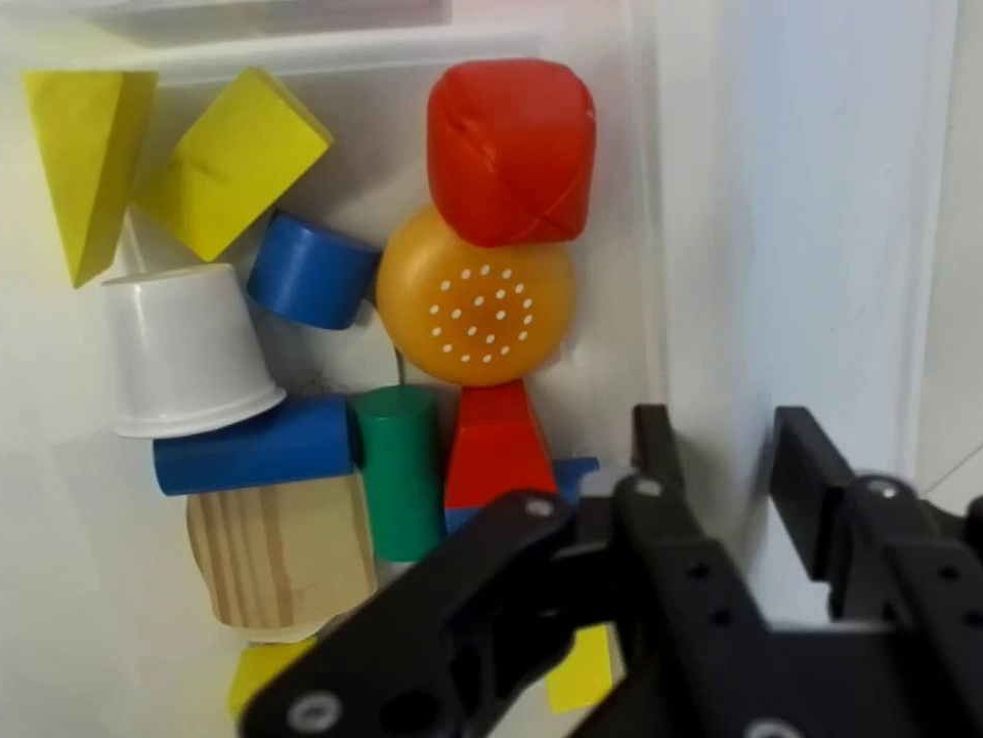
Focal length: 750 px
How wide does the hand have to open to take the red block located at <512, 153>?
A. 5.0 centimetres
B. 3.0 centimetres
A.
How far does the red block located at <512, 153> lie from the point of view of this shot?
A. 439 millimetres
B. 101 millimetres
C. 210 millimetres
C.
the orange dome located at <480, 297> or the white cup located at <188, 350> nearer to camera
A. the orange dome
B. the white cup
B.
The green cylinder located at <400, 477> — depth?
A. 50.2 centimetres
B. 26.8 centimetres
B.
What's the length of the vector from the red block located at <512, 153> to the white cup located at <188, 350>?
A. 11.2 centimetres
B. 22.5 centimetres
A.
